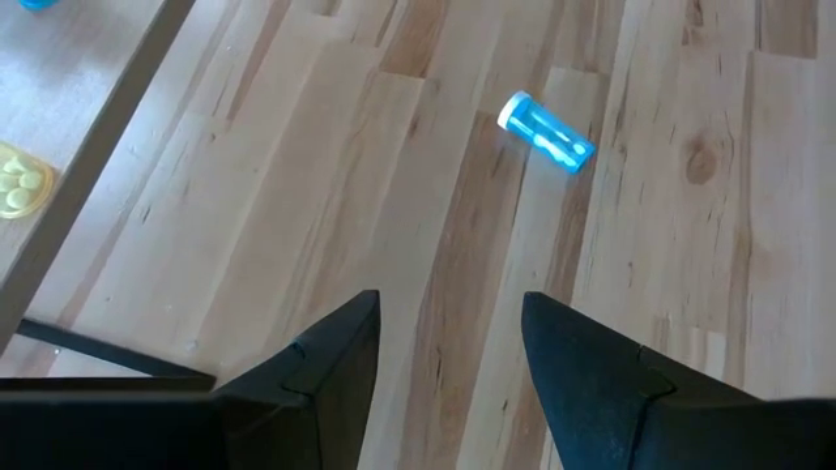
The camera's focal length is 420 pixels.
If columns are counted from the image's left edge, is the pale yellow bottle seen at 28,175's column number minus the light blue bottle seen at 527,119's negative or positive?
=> negative
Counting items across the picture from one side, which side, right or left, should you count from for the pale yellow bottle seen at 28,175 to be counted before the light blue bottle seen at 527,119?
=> left
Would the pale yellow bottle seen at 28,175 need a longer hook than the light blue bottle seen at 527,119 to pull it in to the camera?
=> no
